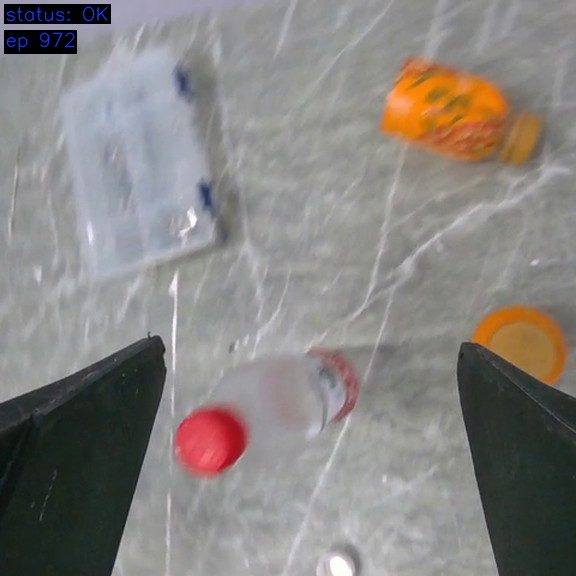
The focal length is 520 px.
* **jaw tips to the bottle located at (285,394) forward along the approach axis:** 6.5 cm
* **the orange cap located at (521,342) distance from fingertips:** 19.8 cm
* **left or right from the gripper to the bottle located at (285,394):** left
